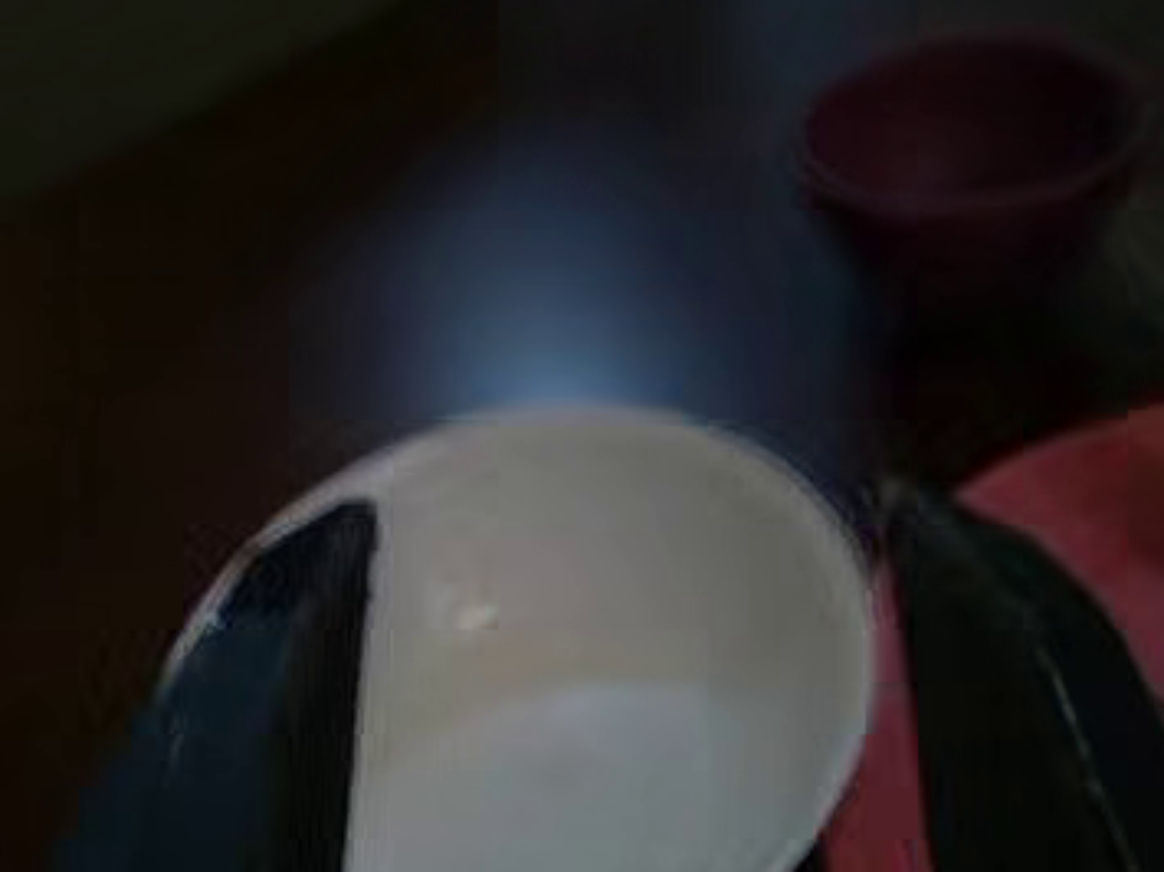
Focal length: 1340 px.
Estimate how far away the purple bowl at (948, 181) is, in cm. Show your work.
Physical size ≈ 8.5 cm
Edge pixels: (853, 250), (1104, 71)
Size in pixels = √((1104 − 853)² + (250 − 71)²) = 308 px
Depth = focal length × physical size / size in pixels = 1340 × 8.5 / 308 = 37.0 cm
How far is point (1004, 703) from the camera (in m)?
0.084
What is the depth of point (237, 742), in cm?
7.6
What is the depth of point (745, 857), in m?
0.250
